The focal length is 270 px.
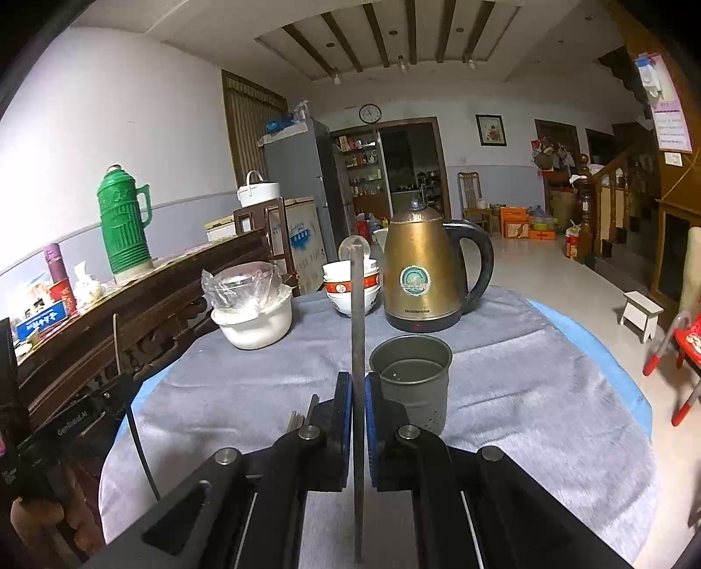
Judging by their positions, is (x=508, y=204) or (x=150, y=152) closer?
(x=150, y=152)

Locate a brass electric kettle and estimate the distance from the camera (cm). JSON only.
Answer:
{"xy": [423, 272], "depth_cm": 43.6}

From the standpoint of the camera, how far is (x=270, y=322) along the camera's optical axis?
50.1 cm

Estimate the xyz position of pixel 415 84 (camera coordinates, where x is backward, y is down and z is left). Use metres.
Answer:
(-3.247, -3.741, -1.017)

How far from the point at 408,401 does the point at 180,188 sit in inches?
83.00

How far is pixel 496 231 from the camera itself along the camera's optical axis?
3.793 meters

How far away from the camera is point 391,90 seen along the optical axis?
3.390 meters

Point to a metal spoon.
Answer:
(357, 298)

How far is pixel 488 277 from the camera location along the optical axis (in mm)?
451

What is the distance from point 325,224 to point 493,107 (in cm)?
367.5

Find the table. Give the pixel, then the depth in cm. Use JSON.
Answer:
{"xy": [526, 394], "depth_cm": 28.5}

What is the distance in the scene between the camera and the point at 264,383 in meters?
0.414

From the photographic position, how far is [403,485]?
0.208 ft

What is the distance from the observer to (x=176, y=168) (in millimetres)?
1471

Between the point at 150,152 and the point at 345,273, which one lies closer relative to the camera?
the point at 345,273

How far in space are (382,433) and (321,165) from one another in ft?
9.985

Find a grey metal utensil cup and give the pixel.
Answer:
[412,381]

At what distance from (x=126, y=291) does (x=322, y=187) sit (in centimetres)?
257.6

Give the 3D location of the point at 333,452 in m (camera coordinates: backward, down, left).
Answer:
(-0.070, 0.042, 0.006)

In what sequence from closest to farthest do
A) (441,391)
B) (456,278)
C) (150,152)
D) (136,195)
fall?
(441,391)
(456,278)
(136,195)
(150,152)

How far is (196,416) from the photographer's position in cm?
34.9

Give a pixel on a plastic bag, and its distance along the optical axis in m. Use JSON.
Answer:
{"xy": [245, 290], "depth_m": 0.471}
